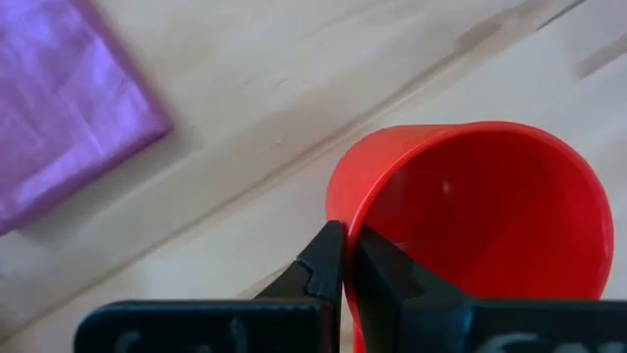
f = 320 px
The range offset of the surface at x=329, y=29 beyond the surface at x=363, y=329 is 108 millimetres.
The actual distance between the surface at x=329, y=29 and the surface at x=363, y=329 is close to 168 millimetres.
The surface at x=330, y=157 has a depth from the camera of 200 millimetres.
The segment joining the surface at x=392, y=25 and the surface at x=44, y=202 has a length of 228 millimetres.
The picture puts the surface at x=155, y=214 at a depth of 193 millimetres.
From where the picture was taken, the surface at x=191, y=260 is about 199 millimetres away.
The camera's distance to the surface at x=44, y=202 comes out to 178 millimetres.
